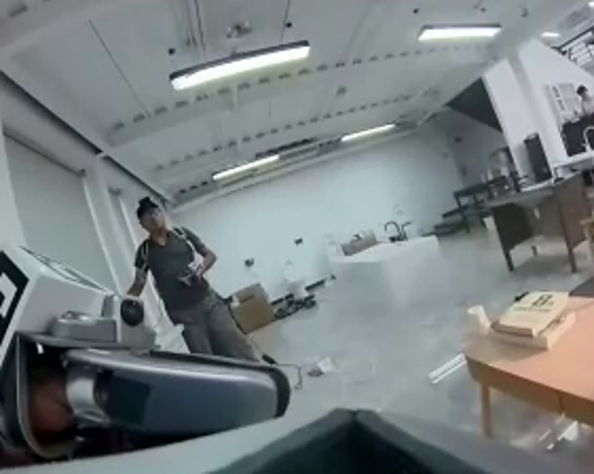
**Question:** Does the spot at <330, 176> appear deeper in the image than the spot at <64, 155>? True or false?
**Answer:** True.

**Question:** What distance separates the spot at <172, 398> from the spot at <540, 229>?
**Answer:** 10.6 feet.

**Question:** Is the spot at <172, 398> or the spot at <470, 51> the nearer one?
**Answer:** The spot at <172, 398>.

